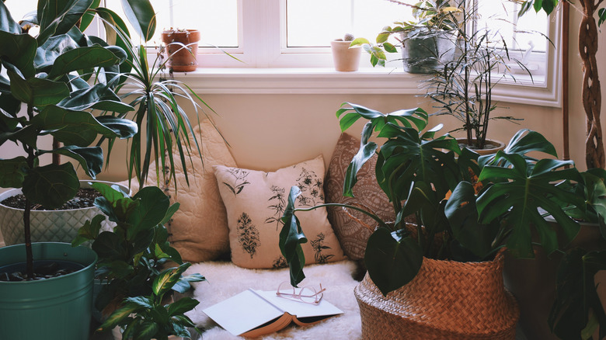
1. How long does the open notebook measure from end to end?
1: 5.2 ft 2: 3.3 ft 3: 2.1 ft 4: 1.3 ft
4: 1.3 ft
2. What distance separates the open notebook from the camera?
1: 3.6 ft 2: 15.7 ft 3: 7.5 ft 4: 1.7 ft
3: 7.5 ft
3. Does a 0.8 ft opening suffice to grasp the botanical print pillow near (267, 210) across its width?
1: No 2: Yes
1: No
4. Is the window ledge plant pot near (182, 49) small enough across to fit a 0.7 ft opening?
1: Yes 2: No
1: Yes
